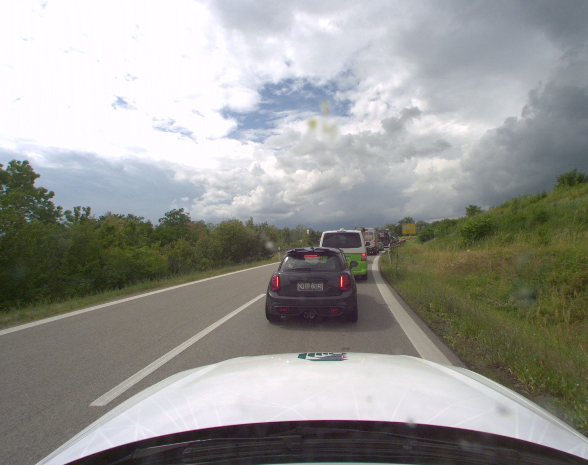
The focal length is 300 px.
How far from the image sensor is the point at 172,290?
10.2 m

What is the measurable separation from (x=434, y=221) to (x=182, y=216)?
61.8 meters

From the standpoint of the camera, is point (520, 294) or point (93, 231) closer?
point (520, 294)

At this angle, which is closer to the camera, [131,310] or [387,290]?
[131,310]

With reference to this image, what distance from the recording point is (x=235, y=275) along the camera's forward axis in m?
14.0

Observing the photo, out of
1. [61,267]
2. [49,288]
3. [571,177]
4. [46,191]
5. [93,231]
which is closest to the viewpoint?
[49,288]

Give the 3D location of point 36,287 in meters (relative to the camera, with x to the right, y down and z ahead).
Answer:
(-10.37, 2.21, 12.96)

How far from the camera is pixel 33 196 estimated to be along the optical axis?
18.0 m

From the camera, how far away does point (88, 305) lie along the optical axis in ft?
26.0

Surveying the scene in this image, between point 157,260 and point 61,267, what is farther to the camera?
point 157,260

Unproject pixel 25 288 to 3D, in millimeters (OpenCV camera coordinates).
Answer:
(-9764, 2055, 11752)

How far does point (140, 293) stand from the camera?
31.8 ft

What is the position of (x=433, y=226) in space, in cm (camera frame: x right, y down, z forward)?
(3399, -146, 6921)

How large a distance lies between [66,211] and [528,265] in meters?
24.9

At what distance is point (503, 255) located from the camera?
10641 millimetres

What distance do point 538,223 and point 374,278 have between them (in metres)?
13.8

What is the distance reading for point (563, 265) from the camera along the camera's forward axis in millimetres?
7587

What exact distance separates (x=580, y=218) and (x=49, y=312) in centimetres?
2161

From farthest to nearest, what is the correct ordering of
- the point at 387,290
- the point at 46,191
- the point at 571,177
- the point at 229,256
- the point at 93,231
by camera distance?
the point at 571,177 > the point at 229,256 > the point at 46,191 > the point at 93,231 > the point at 387,290

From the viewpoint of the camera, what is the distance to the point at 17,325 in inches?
244

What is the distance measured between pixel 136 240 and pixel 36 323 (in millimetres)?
16748

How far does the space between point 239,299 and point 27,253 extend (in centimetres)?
991

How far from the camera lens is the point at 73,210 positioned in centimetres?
2180
